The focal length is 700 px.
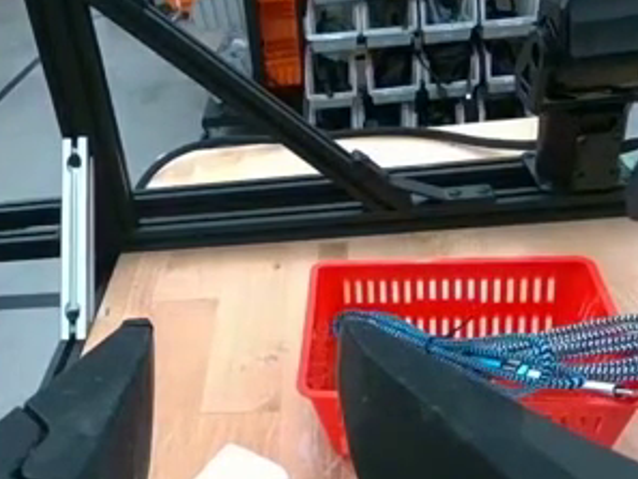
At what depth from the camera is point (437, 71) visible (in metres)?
2.108

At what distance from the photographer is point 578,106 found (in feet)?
1.706

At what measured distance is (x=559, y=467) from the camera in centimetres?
6.8

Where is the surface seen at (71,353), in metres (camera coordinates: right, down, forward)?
(-0.169, 0.079, 0.461)

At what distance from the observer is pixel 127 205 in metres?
0.549

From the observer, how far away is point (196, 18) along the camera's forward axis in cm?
255.3

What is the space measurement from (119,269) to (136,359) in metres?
0.475

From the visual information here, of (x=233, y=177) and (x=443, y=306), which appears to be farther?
(x=233, y=177)

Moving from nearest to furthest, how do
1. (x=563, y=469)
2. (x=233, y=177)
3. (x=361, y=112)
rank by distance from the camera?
1. (x=563, y=469)
2. (x=233, y=177)
3. (x=361, y=112)

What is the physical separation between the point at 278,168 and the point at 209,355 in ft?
0.782

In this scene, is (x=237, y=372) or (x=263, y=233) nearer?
(x=237, y=372)

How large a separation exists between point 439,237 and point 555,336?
19.4 centimetres

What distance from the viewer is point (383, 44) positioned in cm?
203.8

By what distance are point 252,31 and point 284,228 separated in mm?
2002

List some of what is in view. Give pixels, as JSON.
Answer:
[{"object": "blue braided cable", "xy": [538, 351]}]

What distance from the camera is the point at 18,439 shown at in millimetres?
63

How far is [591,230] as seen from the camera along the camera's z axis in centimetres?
54.4

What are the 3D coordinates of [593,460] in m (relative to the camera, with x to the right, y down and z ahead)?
(0.024, 0.020, 0.070)
